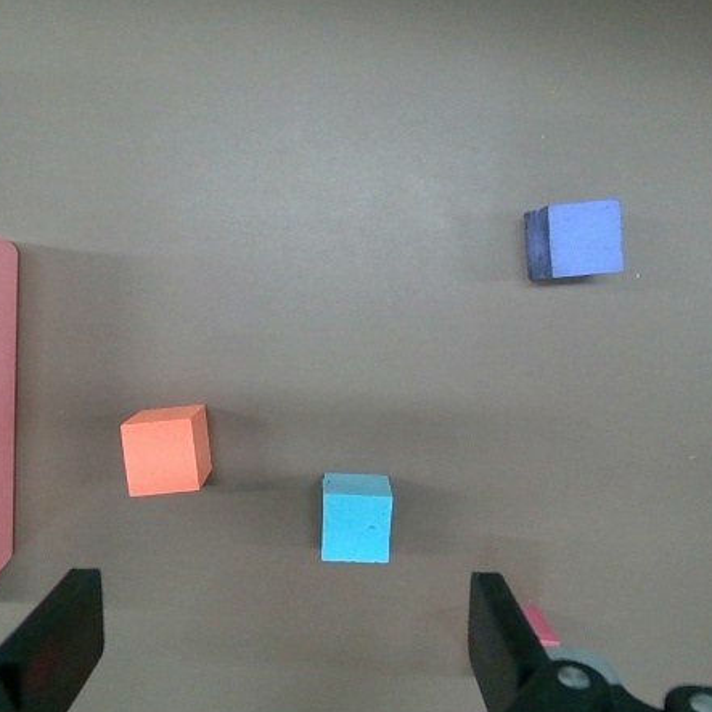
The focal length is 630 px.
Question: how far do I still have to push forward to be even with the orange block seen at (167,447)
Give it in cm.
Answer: The orange block seen at (167,447): 34.9 cm.

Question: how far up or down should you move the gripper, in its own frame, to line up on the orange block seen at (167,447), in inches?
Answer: The gripper should go 1.9 in down.

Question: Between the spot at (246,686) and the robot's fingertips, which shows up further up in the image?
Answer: In the image, the robot's fingertips appear further up.

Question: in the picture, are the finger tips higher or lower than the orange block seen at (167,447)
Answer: The finger tips are lower in the picture.

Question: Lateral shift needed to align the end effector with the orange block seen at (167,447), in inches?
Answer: About 4.9 in left, I think.

